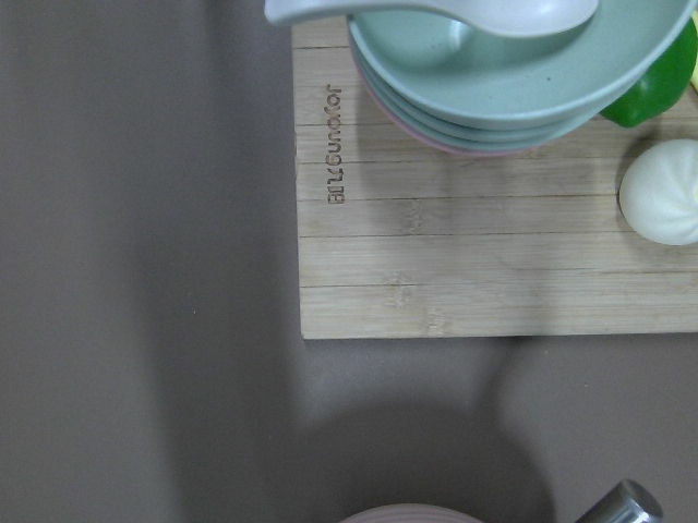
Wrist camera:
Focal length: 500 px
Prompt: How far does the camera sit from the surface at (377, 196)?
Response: approximately 31.1 centimetres

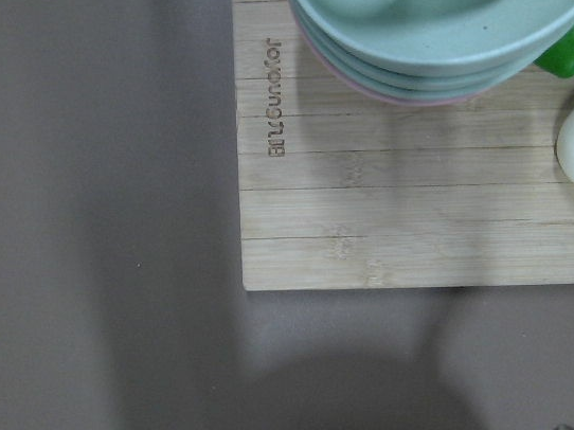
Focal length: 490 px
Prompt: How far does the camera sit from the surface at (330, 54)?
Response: approximately 22.8 centimetres

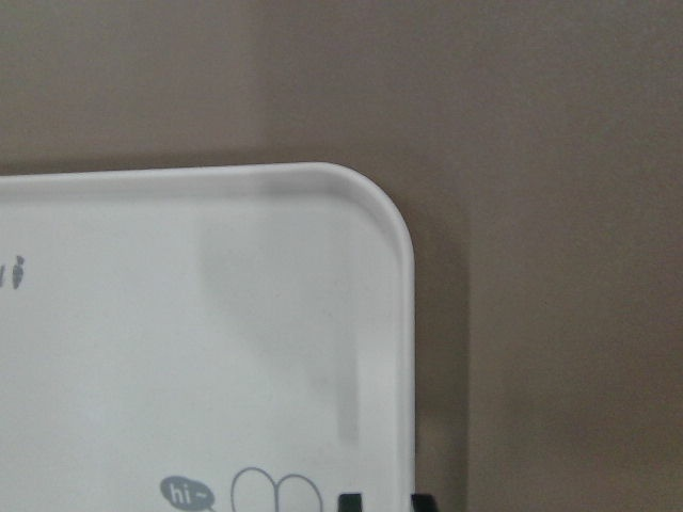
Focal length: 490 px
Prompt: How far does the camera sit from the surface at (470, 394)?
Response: approximately 17.7 centimetres

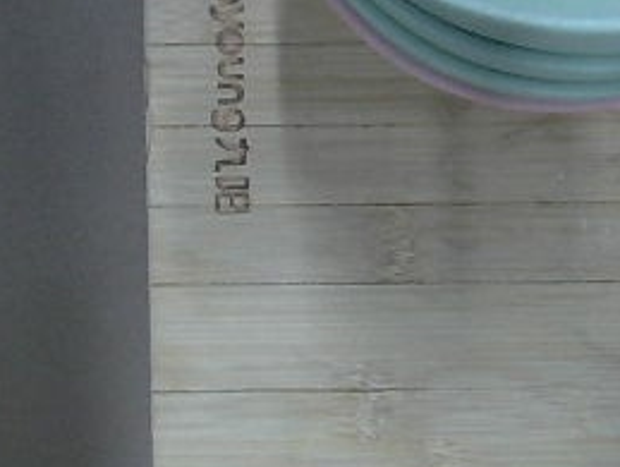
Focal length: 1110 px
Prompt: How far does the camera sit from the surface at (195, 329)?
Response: approximately 32.0 centimetres

